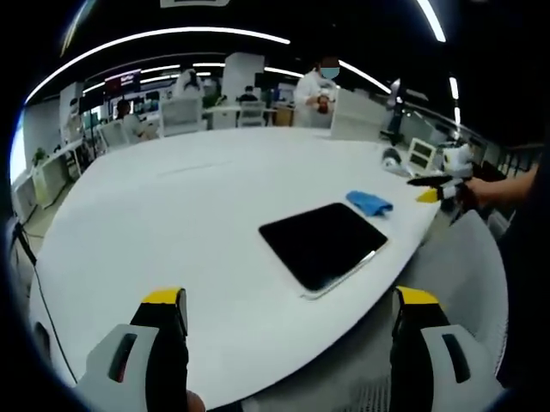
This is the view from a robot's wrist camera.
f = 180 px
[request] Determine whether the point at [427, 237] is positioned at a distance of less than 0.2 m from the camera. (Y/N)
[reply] N
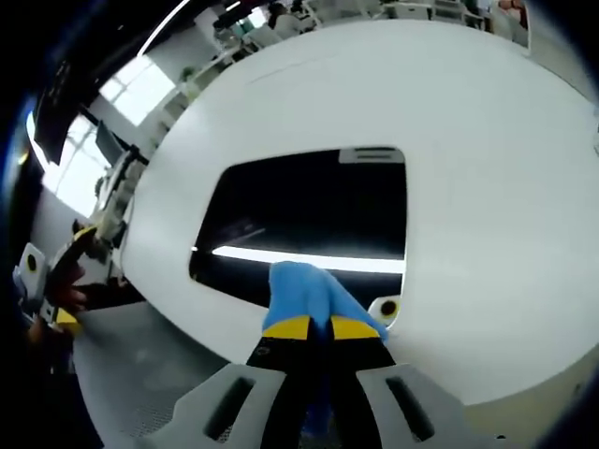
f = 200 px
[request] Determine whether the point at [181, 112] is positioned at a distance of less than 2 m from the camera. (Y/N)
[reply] N
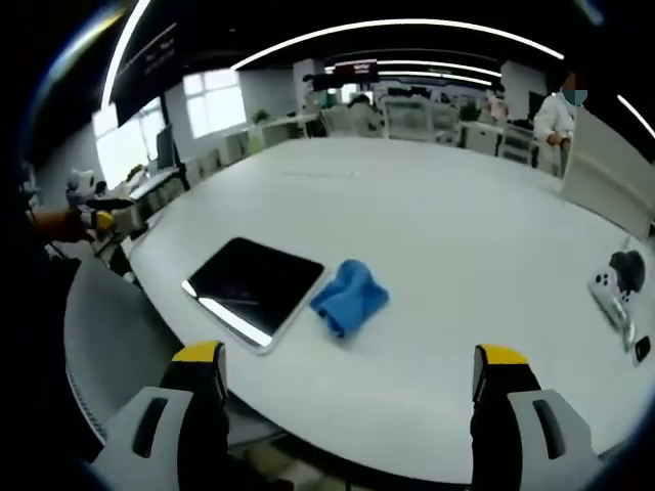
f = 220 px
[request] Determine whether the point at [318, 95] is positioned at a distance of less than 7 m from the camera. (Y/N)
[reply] Y
